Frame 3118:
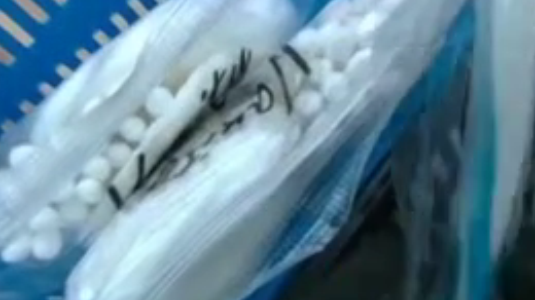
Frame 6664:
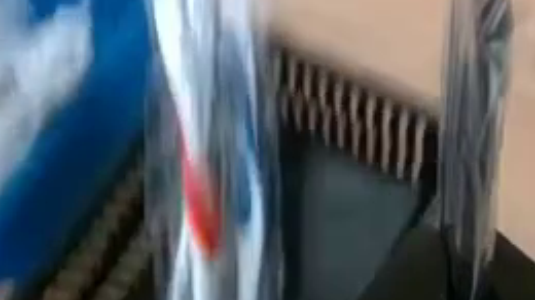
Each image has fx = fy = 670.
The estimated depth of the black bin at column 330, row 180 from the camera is 28.4 cm.
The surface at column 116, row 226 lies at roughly 25.7 cm from the camera.
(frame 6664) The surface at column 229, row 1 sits 24.8 cm from the camera.
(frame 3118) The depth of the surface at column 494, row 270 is 9.3 cm.
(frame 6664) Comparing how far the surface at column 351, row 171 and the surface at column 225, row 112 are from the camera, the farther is the surface at column 351, row 171.
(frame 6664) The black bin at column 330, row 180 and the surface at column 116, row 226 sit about 8.6 cm from each other.
